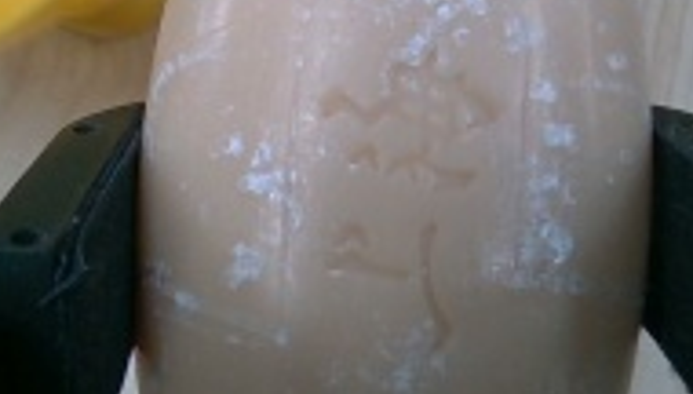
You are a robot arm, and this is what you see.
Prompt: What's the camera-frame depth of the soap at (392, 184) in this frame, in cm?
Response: approximately 7.3 cm

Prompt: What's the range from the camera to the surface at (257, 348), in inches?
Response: approximately 2.9 in

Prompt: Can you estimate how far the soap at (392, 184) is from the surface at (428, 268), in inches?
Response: approximately 0.3 in

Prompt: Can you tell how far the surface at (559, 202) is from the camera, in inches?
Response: approximately 3.0 in

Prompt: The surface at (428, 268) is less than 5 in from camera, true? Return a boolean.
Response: true

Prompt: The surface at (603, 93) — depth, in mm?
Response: approximately 78 mm

